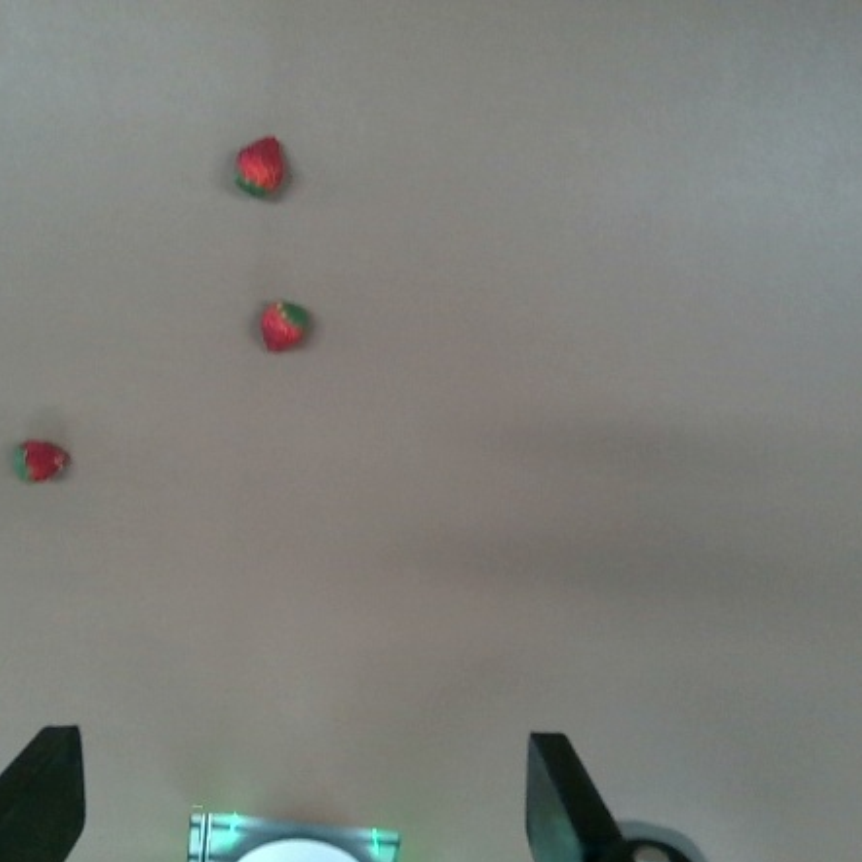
Operator: What is the separation between the fingertips and the small red strawberry at pixel 260,164, in m?
Robot: From the end effector fingertips to the small red strawberry at pixel 260,164 it is 0.413 meters.
